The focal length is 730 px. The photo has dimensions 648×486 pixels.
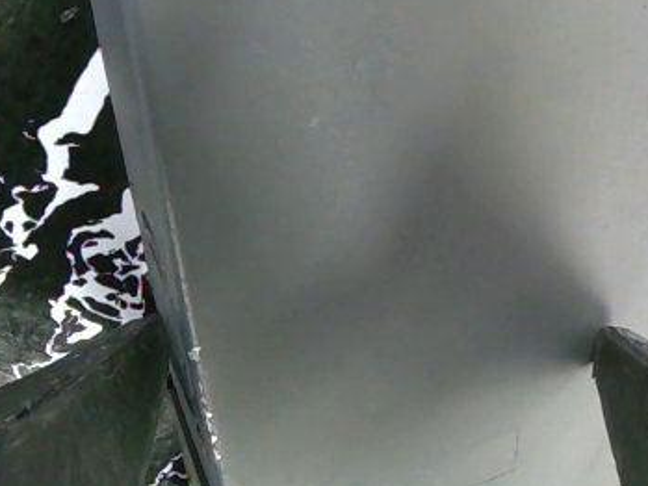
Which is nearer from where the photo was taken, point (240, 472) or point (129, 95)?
point (129, 95)

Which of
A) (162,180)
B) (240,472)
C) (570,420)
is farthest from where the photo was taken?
(570,420)

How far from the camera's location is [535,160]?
11.8cm

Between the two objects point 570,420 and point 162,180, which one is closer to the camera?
point 162,180

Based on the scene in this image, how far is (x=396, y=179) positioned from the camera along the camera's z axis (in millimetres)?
110

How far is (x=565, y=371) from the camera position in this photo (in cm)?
14.4

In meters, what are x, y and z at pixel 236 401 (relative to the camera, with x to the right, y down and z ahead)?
(-0.014, 0.025, 0.118)

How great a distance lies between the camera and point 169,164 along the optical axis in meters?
0.098

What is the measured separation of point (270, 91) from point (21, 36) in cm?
5.0

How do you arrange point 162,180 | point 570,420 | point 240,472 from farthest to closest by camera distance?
point 570,420 → point 240,472 → point 162,180

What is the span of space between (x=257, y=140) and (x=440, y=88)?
0.028 m

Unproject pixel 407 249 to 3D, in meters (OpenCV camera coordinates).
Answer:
(0.014, 0.001, 0.117)

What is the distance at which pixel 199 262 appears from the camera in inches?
4.14

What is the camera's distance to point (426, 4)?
0.328ft

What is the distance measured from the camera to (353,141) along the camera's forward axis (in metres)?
0.105

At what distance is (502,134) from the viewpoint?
11.4cm

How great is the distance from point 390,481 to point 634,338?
0.054 meters

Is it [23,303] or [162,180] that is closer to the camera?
[162,180]

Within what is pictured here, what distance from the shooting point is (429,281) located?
12.1cm

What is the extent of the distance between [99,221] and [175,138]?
0.050 m

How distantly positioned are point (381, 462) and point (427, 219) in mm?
50

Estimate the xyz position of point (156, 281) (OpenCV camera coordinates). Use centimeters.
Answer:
(-3.0, 0.7, 13.4)

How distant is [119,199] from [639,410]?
10.1cm
